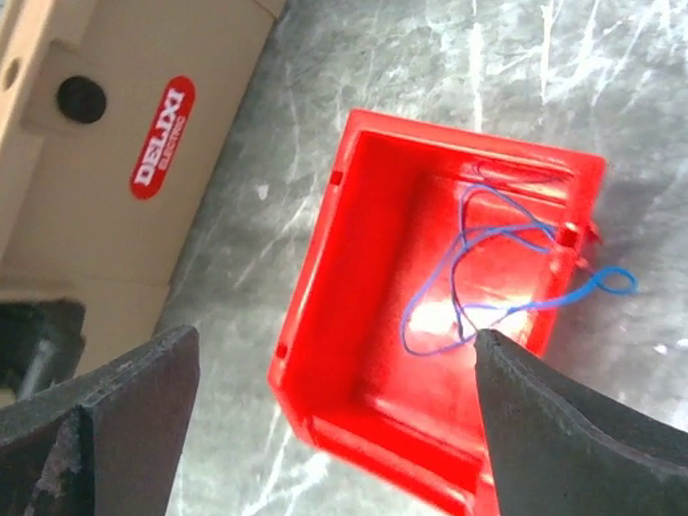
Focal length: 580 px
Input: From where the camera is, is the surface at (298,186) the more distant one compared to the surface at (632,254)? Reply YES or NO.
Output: YES
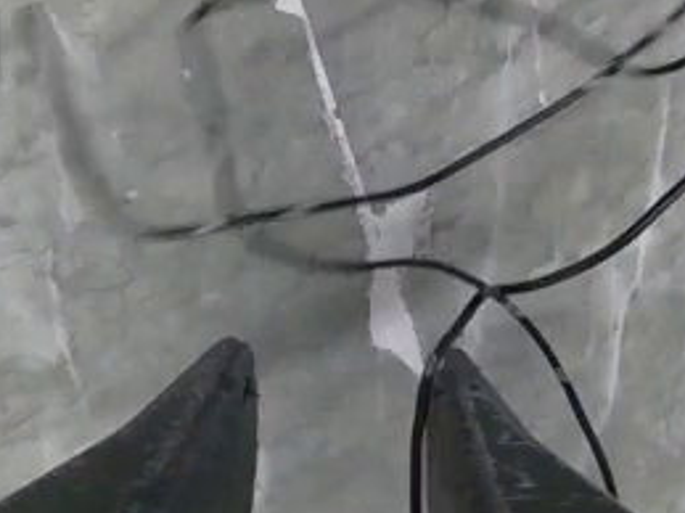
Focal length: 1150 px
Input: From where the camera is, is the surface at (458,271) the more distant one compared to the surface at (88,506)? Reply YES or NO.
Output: YES
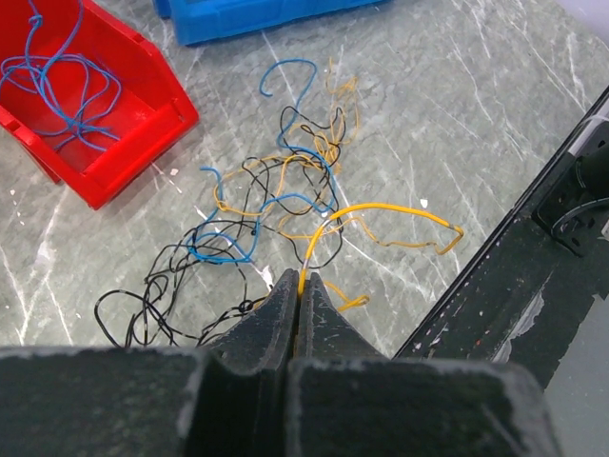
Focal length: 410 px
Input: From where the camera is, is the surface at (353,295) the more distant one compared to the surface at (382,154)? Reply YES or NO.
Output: NO
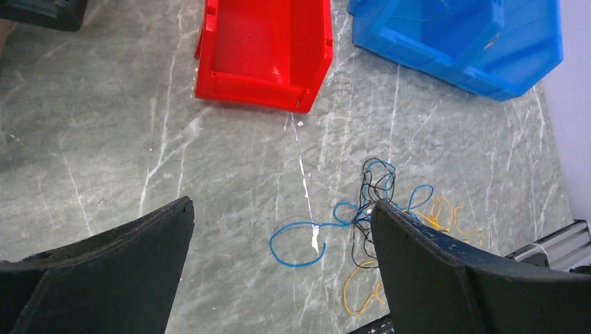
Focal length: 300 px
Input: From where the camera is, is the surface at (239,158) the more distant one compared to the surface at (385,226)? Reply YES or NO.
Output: YES
